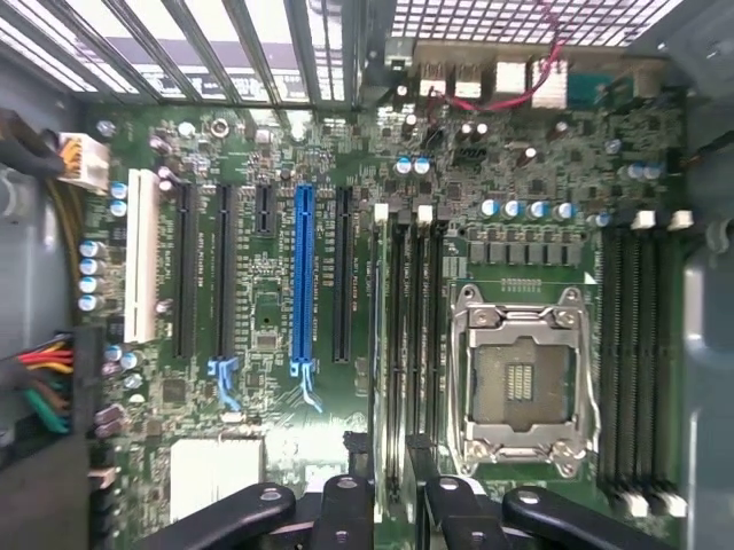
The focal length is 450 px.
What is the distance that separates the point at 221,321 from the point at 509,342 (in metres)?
0.150

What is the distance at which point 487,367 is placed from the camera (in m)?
0.240

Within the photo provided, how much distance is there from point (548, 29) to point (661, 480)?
0.238 metres

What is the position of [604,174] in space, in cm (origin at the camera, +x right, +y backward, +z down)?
(13.2, -24.7, -5.8)

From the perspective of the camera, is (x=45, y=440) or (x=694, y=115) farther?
(x=694, y=115)

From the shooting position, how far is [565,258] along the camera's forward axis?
24.0 cm

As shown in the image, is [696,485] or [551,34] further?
[696,485]

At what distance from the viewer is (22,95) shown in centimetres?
20.0

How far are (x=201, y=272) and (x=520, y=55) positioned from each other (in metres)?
0.193

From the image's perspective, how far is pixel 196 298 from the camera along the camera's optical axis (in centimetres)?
23.8

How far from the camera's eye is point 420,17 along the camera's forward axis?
19.1 cm

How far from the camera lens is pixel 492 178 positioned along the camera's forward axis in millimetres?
245

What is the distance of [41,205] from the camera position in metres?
0.214

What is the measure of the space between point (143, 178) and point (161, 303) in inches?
2.48

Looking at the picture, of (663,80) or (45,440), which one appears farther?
(663,80)

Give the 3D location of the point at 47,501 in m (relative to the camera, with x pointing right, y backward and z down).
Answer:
(-0.131, -0.184, 0.091)

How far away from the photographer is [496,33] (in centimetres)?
20.2

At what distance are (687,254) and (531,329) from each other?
9.9 cm

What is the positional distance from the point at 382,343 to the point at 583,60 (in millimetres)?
173

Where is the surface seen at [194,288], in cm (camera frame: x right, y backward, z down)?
(-9.0, -23.6, 0.4)

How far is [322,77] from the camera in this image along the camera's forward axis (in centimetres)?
20.4
